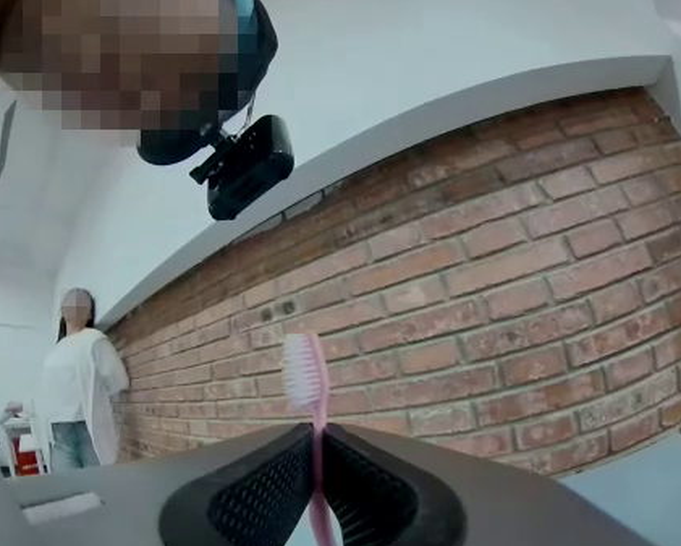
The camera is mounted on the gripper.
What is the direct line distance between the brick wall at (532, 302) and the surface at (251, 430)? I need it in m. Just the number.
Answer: 0.684
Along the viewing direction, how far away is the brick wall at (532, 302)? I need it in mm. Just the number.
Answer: 357
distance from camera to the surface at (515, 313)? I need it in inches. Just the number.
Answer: 14.4
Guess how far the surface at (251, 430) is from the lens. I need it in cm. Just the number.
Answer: 53.1
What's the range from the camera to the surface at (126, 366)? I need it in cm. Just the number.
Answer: 90.8
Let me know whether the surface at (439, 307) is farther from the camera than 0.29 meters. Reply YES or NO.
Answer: YES.
